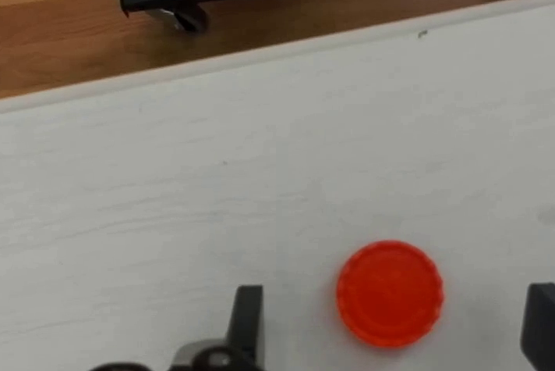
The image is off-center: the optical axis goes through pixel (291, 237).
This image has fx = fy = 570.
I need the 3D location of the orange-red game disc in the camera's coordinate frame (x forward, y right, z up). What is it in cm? (17.2, 3.0, -1.5)
